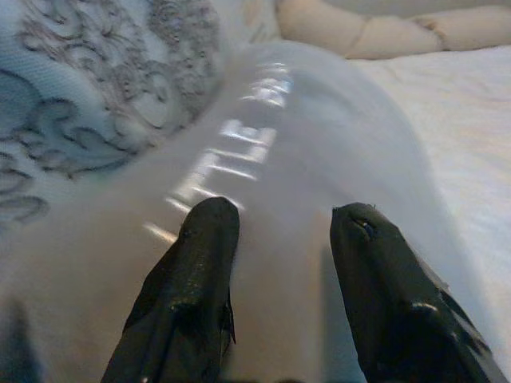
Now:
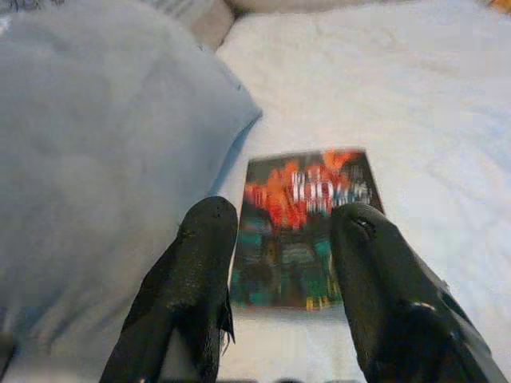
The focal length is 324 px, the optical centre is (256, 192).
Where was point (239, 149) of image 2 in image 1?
hidden
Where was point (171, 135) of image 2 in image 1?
hidden
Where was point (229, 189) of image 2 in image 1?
hidden
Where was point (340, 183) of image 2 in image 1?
out of view
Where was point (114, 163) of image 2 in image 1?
hidden
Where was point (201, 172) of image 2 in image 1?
hidden
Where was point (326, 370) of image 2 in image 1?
out of view
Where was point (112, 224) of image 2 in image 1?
hidden
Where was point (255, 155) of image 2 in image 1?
hidden
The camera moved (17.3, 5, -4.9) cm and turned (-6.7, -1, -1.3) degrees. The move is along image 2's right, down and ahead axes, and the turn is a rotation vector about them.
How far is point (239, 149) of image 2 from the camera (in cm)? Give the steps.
Match in image 1: hidden, so can't triangulate
Estimated depth: about 46.0 cm
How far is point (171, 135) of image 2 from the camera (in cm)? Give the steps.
Match in image 1: hidden, so can't triangulate
Estimated depth: about 29.8 cm
